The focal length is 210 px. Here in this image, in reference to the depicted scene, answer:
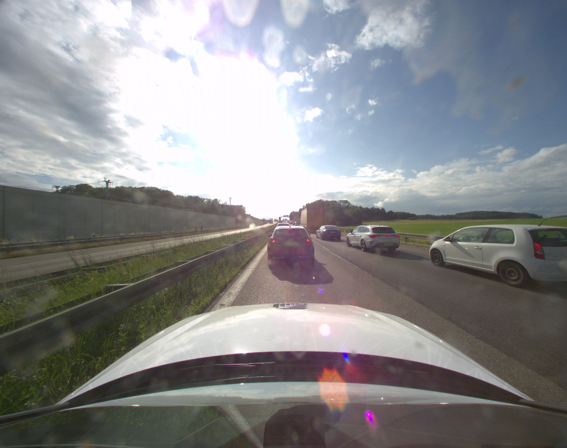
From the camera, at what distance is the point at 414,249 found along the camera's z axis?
12415mm

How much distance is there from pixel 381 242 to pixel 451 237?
150 inches

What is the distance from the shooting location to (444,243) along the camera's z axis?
714cm

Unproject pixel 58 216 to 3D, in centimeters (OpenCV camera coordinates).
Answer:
(-2526, -71, 2340)

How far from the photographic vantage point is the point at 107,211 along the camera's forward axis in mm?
29990

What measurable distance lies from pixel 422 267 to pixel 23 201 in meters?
32.7

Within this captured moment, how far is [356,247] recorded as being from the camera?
44.4ft

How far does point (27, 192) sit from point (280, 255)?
28.5 meters

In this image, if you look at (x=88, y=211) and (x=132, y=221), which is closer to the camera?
(x=88, y=211)

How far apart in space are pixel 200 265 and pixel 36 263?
1255 centimetres

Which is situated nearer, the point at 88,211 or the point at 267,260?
the point at 267,260

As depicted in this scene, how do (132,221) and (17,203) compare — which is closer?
(17,203)

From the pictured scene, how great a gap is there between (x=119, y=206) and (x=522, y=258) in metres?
41.2

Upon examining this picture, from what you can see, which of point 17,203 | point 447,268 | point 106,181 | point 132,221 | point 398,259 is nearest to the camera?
point 447,268

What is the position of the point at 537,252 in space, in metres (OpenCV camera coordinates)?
(5.62, 0.65, 4.77)

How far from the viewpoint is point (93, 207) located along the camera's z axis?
27.8 metres

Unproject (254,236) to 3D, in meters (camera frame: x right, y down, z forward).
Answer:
(-2.44, 0.96, 15.53)

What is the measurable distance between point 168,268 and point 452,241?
8256 mm

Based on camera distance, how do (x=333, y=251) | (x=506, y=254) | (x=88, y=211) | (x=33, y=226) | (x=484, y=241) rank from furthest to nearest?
(x=88, y=211) > (x=33, y=226) > (x=333, y=251) > (x=484, y=241) > (x=506, y=254)

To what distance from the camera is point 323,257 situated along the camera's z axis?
9660 mm

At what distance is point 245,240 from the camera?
11253 millimetres

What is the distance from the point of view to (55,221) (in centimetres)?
2310

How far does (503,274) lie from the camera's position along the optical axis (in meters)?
5.25
